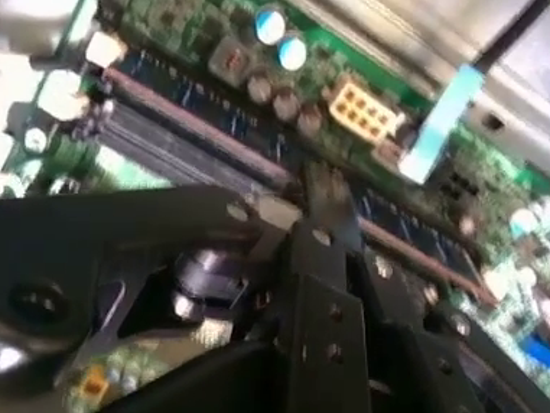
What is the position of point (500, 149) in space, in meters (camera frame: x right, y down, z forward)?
(0.075, -0.019, 0.187)

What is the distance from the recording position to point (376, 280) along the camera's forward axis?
0.381 feet

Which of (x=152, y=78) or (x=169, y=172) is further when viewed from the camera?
(x=169, y=172)

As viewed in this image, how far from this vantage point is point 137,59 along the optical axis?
15.7 cm

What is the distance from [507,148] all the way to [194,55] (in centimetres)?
11.1

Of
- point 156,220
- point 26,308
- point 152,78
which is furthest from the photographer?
point 152,78

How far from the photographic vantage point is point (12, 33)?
0.177m

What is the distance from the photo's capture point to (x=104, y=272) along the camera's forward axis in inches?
3.37

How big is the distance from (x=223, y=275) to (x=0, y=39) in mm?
119

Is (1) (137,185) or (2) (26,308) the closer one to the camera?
(2) (26,308)

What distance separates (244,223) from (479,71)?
9.2 cm

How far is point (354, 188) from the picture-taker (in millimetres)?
177

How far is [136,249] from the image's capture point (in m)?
0.091

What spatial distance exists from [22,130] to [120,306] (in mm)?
110

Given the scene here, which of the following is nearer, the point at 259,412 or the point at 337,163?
the point at 259,412

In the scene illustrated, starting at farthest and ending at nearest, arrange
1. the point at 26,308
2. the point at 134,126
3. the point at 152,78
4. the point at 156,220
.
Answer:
the point at 134,126 > the point at 152,78 > the point at 156,220 > the point at 26,308

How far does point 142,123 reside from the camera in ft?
0.581

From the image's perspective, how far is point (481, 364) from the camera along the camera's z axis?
10.4cm

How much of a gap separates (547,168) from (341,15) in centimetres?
9.3

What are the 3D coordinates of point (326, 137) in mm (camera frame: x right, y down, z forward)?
(16, -21, 179)

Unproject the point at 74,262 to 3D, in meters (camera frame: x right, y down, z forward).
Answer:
(-0.027, 0.008, 0.079)

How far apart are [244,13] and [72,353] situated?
123 mm

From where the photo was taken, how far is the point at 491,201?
0.640ft
